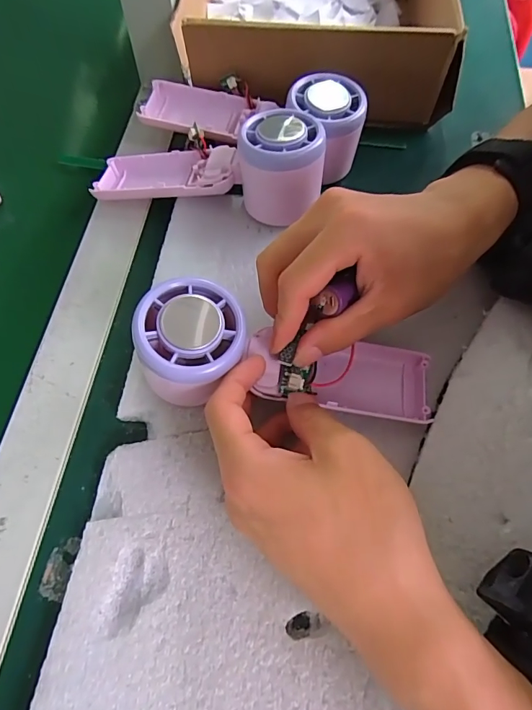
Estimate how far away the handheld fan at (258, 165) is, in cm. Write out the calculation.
Opposite edges: (108, 159), (321, 191)
Physical span ≈ 15.3 cm
Apparent span = sqrt((321 - 108)^2 + (191 - 159)^2) = 215 px
Focal length ≈ 430 px
Depth = focal length * physical span / apparent span = 430 * 15.3 / 215 = 30.6 cm
